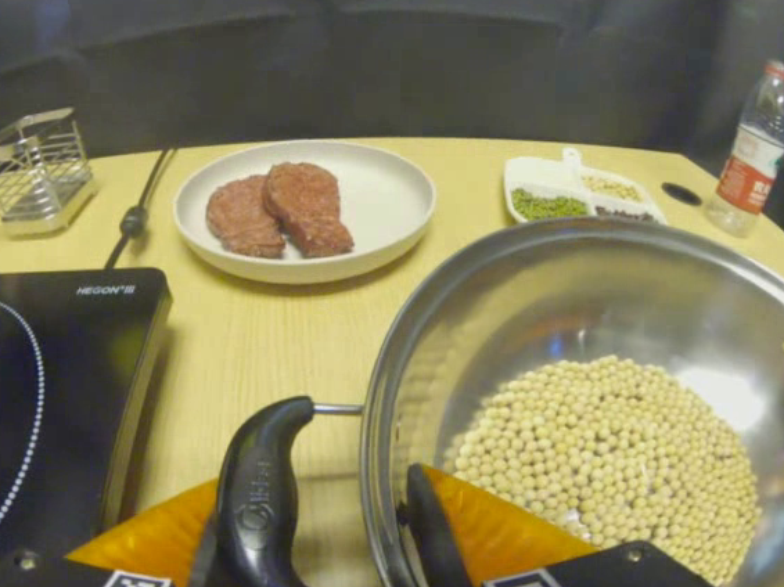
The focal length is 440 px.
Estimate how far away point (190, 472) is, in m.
0.186
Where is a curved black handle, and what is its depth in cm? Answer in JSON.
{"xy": [256, 482], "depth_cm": 10.3}
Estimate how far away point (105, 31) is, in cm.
41.0
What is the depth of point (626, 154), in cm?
51.9
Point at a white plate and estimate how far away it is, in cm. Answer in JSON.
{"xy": [385, 187], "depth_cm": 39.1}
